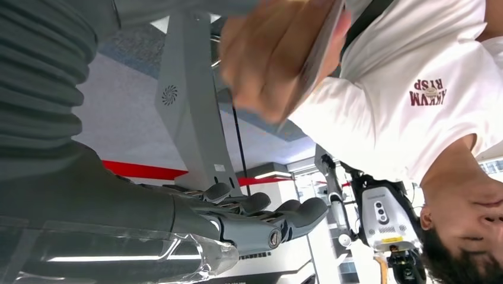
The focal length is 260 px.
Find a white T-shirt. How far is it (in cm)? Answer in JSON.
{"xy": [414, 97], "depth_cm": 59.9}
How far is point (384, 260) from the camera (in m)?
1.60
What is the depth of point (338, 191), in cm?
179.9
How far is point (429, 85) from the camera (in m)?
0.60
